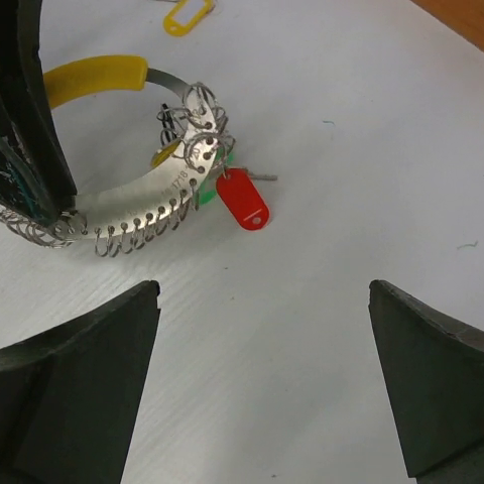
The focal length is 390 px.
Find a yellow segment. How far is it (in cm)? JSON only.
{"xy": [89, 76], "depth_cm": 20.2}
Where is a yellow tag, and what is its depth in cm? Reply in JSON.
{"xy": [175, 17], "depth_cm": 31.9}
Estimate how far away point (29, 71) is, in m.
0.17
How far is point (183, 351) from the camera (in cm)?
24.7
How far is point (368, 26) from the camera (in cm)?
32.9
